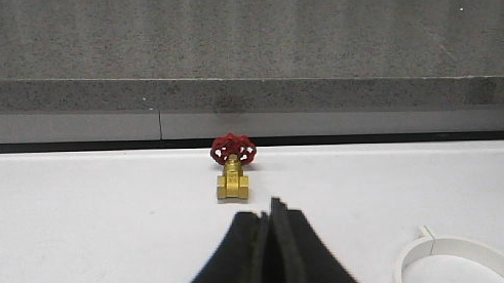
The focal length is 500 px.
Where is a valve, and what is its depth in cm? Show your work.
Location: (232, 151)
Opposite edges: (233, 134), (233, 197)
Apparent size = 197 - 134 = 63 px
True size ≈ 7.1 cm
Distance = focal length · true size / apparent size = 500 · 7.1 / 63 = 56.3 cm
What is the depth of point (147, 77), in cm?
56.3
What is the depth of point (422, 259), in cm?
47.3
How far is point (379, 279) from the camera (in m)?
0.451
